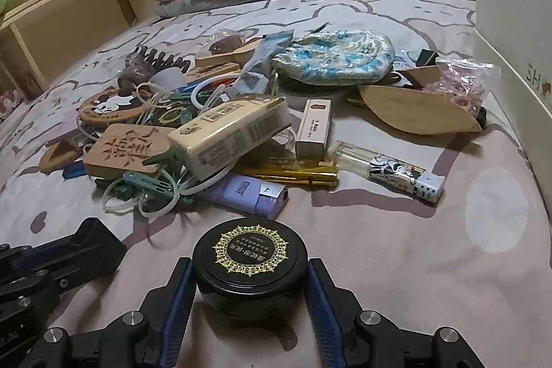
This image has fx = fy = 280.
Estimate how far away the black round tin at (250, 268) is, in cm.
11.2
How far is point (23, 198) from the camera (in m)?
0.253
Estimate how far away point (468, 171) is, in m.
0.136
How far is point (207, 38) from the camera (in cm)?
54.0
